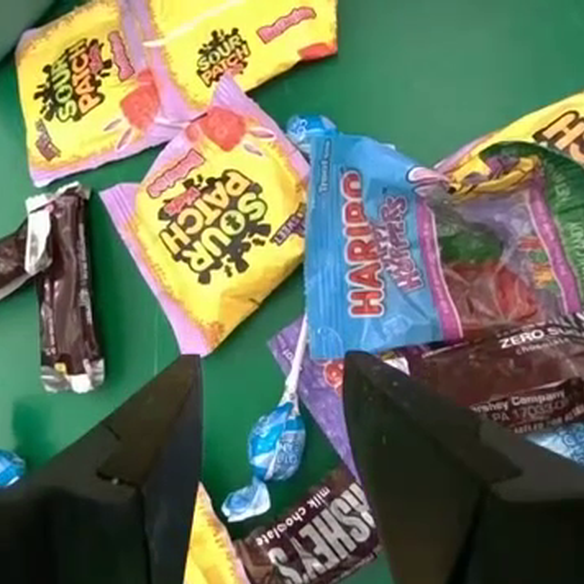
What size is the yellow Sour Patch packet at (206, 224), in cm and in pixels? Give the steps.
Real size ≈ 7.3 cm
Opposite edges: (147, 281), (290, 146)
Size in pixels = sqrt((290 - 147)^2 + (281 - 146)^2) = 197 px
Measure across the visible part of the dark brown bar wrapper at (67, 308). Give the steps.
Real size ≈ 8.8 cm
Opposite edges: (57, 190), (74, 391)
Size in pixels = sqrt((74 - 57)^2 + (391 - 190)^2) = 202 px
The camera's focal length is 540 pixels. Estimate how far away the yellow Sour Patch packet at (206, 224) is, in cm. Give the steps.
Distance = focal length * real size / size in pixels = 540 * 7.3 / 197 = 20.0 cm
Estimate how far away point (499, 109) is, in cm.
18.7
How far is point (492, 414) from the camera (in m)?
0.15
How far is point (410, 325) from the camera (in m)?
0.17
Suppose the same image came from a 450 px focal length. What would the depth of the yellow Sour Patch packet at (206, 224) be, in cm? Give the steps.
Distance = focal length * real size / size in pixels = 450 * 7.3 / 197 = 16.7 cm
